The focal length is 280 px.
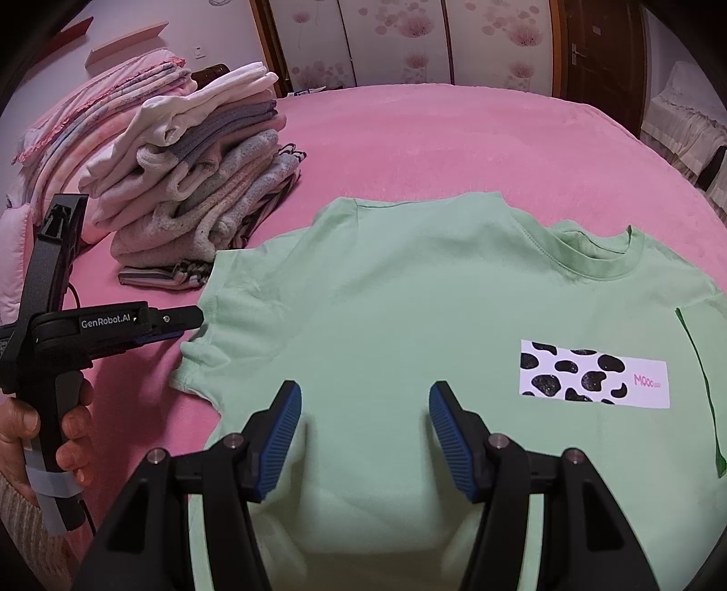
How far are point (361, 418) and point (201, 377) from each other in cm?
12.3

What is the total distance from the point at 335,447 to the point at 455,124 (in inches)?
21.90

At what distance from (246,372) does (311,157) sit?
389 millimetres

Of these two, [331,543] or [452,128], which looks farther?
[452,128]

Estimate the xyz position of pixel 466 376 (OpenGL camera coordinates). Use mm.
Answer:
(58, -36, -149)

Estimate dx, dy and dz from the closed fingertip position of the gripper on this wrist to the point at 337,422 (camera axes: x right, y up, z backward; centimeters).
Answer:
(-1.6, -2.4, -1.9)

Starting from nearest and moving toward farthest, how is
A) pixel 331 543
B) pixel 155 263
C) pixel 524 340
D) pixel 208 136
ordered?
pixel 331 543 < pixel 524 340 < pixel 208 136 < pixel 155 263

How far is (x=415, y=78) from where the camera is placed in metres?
1.362

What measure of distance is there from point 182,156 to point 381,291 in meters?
0.220

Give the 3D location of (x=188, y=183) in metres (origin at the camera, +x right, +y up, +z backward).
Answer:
(-0.169, 0.123, -0.206)

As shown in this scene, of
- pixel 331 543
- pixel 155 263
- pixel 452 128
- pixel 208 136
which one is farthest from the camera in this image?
pixel 452 128

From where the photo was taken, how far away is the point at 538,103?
59.4 cm

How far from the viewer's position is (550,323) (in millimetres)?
157

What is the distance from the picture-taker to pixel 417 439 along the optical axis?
0.135 metres

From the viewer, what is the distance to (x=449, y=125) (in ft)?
1.402

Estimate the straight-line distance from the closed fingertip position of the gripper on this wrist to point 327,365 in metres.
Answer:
0.046

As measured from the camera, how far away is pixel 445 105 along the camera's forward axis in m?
0.562

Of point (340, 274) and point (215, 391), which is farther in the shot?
point (340, 274)

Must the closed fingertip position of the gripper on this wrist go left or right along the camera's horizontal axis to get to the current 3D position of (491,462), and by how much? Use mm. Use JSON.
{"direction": "right", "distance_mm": 35}

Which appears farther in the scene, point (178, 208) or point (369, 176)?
point (369, 176)

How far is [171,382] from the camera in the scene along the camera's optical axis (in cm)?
18.0

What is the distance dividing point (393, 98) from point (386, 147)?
1.799 ft

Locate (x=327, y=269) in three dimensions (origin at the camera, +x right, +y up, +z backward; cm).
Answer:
(-2.9, 3.4, -21.2)

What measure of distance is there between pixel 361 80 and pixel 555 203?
2009 mm

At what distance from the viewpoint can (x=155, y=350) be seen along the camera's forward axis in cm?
21.0

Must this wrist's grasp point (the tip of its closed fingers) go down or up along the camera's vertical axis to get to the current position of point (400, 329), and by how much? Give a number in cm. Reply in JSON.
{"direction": "up", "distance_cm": 2.6}

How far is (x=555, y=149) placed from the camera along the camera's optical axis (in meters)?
0.325
